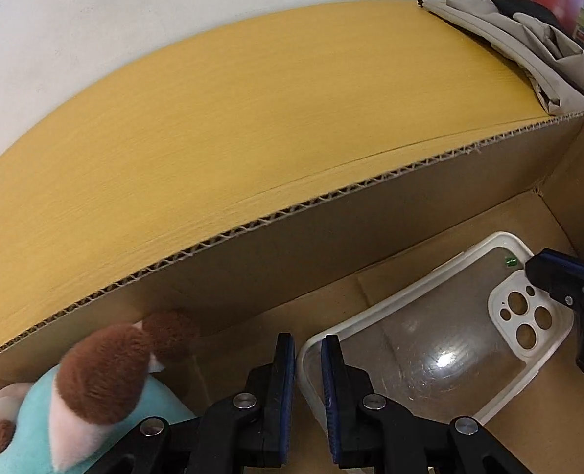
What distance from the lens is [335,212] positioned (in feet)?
0.401

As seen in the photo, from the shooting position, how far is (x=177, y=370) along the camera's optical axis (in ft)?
0.501

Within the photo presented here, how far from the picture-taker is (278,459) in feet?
0.195

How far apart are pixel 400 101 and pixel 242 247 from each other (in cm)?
23.8

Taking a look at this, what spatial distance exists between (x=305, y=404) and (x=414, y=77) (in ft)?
1.067

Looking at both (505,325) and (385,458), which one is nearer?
(385,458)

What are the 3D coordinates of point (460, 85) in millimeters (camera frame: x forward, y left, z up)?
(271, -187, 178)

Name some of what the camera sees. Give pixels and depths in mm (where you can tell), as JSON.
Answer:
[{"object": "yellow bench", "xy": [221, 111], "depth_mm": 275}, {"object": "open cardboard box", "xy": [358, 200], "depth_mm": 122}, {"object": "clear phone case", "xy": [437, 346]}, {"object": "plush toy", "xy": [64, 415]}]

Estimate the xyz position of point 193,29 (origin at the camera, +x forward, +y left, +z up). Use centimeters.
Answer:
(40.5, 16.9, 35.8)

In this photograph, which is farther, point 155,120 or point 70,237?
point 155,120

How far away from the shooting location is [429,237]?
178mm

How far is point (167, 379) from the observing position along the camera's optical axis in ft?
0.493

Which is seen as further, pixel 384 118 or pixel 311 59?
pixel 311 59

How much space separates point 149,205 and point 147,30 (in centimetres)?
37.3

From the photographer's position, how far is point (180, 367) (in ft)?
0.504

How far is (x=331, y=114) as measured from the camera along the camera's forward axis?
254 mm

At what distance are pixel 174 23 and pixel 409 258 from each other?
0.505 meters

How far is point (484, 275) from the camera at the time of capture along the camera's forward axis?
0.509 feet
